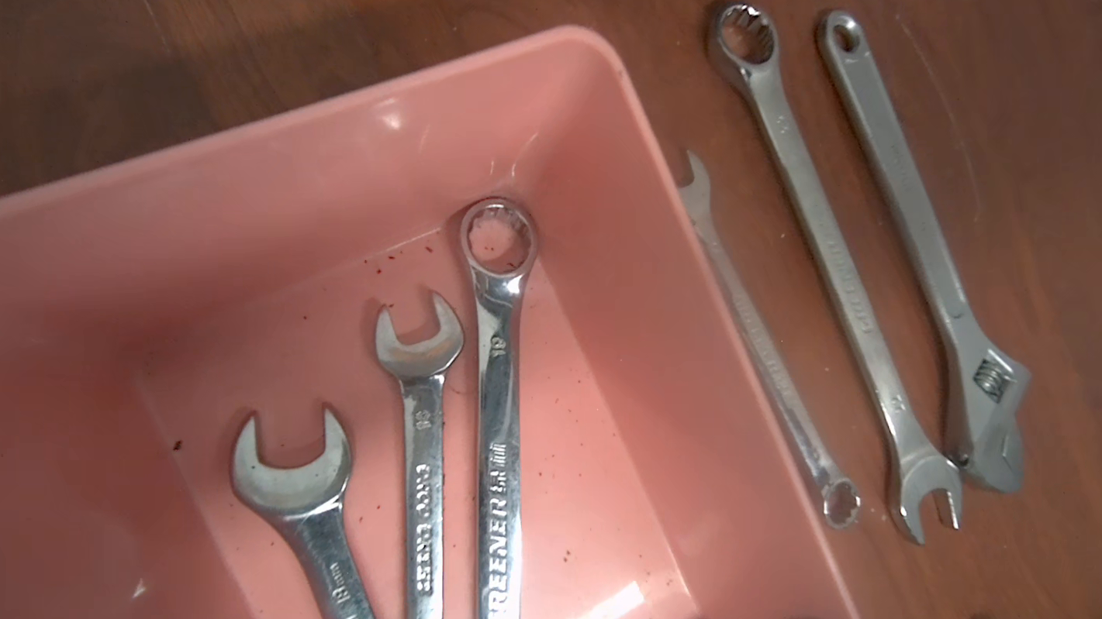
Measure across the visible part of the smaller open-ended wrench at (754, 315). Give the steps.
Actual span ≈ 17.4 cm
Opposite edges: (690, 170), (849, 525)
Span in the image = √((849 − 690)² + (525 − 170)²) = 389 px
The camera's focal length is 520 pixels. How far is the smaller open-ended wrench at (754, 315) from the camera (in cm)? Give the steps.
Distance from the camera = focal length × actual span ÷ span in the image = 520 × 17.4 ÷ 389 = 23.3 cm
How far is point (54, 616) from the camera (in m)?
0.10
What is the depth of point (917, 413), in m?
0.27
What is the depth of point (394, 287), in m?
0.19
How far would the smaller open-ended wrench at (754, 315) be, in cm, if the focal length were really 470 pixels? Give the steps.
Distance from the camera = focal length × actual span ÷ span in the image = 470 × 17.4 ÷ 389 = 21.0 cm
